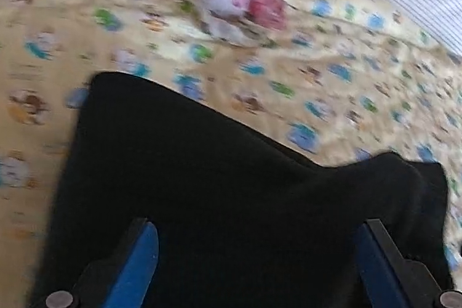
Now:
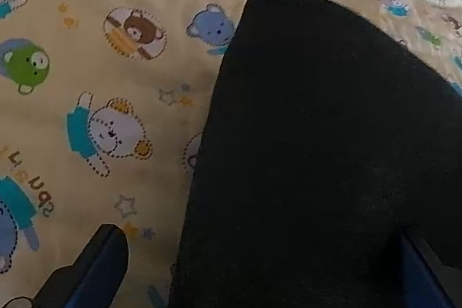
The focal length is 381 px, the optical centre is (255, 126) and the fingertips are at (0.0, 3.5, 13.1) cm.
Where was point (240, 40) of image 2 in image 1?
[83, 115]
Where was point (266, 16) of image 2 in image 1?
[101, 95]
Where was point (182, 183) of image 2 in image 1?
[50, 207]
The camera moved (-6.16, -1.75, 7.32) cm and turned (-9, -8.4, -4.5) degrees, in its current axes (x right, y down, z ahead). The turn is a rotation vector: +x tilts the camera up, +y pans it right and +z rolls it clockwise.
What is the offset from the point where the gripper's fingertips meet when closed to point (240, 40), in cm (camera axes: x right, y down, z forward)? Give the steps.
Match in image 1: (83, 115)
Lens distortion: too large to triangulate
Depth by eye ~ 13.2 cm
Right of the camera = (x - centre x) * depth / focal length = (240 - 255) * 13.2 / 381 = -0.5 cm
Down from the camera = (y - centre y) * depth / focal length = (40 - 126) * 13.2 / 381 = -3.0 cm
Offset = (right, down, depth) - fingertips = (-0.5, -3.0, 13.2) - (0.0, 3.5, 13.1) = (-0.5, -6.5, 0.1) cm
If I closed now, would that point be between the fingertips? no
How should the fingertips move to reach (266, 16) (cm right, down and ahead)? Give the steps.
Match in image 1: (101, 95)
Lens distortion: too large to triangulate
Depth by eye ~ 13.4 cm
Right of the camera = (x - centre x) * depth / focal length = (266 - 255) * 13.4 / 381 = 0.4 cm
Down from the camera = (y - centre y) * depth / focal length = (16 - 126) * 13.4 / 381 = -3.9 cm
Offset = (right, down, depth) - fingertips = (0.4, -3.9, 13.4) - (0.0, 3.5, 13.1) = (0.4, -7.4, 0.3) cm
If I closed now, would that point be between the fingertips? no
